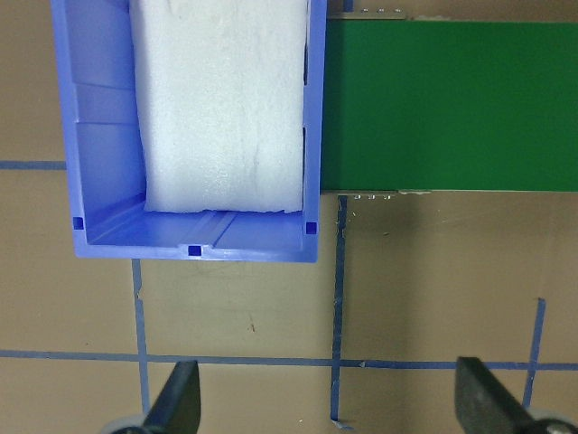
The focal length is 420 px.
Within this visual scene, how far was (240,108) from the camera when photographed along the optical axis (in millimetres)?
420

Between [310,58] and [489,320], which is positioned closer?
[310,58]

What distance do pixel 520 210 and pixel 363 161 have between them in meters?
0.21

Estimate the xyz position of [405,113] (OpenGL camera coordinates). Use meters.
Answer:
(0.104, 0.096, -0.382)

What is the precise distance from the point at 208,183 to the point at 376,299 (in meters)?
0.24

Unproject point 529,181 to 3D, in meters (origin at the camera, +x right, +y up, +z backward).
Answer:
(0.223, 0.035, -0.391)

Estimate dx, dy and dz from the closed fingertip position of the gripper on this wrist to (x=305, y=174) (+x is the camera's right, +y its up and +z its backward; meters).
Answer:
(-0.001, 0.093, -0.172)

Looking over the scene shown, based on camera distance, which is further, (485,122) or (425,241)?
(425,241)

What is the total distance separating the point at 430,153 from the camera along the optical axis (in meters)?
0.39

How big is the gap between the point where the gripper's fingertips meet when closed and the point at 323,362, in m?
0.38

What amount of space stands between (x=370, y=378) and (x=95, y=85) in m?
0.44

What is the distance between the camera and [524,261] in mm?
483

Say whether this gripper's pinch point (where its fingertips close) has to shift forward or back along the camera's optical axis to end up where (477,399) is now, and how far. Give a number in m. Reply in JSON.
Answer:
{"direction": "back", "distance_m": 0.033}

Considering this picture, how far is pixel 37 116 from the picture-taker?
458mm

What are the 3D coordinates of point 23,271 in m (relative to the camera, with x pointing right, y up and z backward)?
(-0.321, -0.063, -0.499)

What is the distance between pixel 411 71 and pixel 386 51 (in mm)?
29

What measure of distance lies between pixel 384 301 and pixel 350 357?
0.08 metres

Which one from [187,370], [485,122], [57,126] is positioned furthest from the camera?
[57,126]

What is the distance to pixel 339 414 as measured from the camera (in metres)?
0.53

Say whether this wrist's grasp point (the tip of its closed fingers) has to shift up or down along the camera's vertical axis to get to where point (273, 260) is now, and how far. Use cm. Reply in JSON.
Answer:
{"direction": "up", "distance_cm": 2.3}

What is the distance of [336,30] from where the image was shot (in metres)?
0.36

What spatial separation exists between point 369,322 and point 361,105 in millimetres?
260

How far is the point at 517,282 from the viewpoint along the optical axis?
48.9 centimetres

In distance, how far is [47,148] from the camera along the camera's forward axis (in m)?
0.47

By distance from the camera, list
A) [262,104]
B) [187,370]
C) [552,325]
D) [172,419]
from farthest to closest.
[552,325]
[262,104]
[187,370]
[172,419]

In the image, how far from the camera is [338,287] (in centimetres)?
49.4

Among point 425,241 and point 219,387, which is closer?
point 425,241
